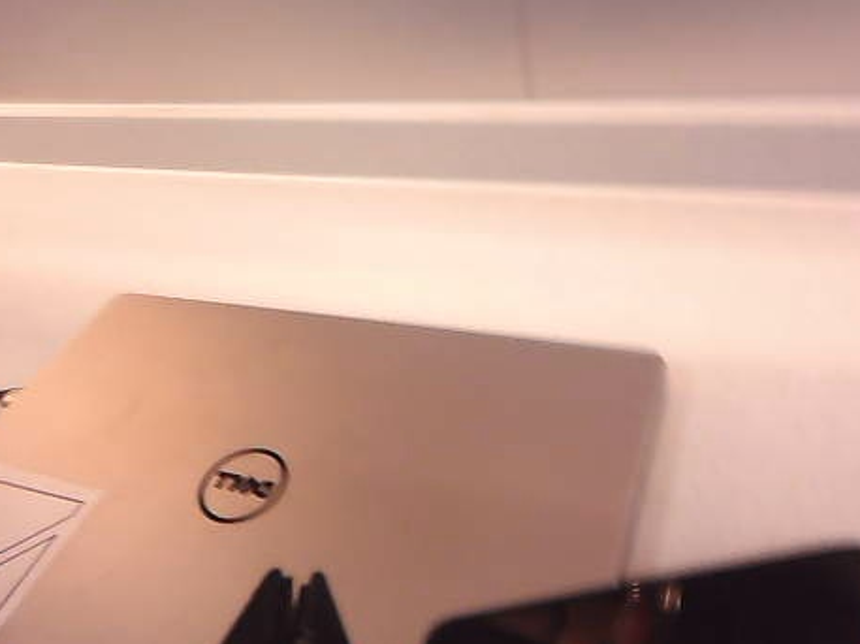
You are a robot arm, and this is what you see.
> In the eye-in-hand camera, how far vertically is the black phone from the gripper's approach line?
Down by 6.6 inches.
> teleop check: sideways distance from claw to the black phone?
Right by 6.0 inches.
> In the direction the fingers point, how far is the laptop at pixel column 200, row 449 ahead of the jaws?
9.3 inches.
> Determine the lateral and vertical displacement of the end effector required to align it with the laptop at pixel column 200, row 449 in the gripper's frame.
Left by 3.2 inches and down by 7.8 inches.
